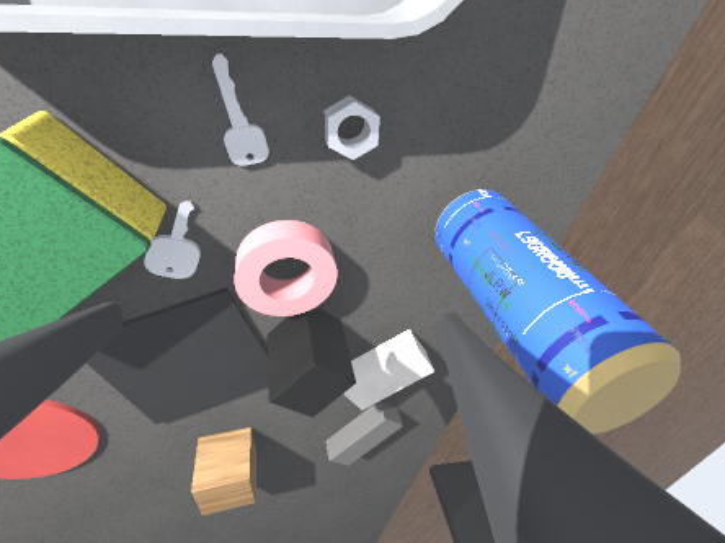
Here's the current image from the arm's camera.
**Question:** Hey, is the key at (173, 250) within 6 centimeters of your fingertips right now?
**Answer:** no

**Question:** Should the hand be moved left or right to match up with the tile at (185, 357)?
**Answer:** left

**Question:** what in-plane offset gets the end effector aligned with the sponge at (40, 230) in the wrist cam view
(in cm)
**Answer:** left: 10.6 centimeters, then up: 1.5 centimeters

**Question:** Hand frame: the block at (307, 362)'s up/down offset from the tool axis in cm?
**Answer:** down: 7.6 centimeters

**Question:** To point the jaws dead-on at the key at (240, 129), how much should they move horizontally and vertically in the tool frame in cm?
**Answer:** left: 3.9 centimeters, then up: 5.4 centimeters

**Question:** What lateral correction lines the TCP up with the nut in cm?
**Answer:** right: 2.0 centimeters

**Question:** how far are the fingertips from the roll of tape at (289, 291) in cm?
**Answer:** approximately 12.6 centimeters

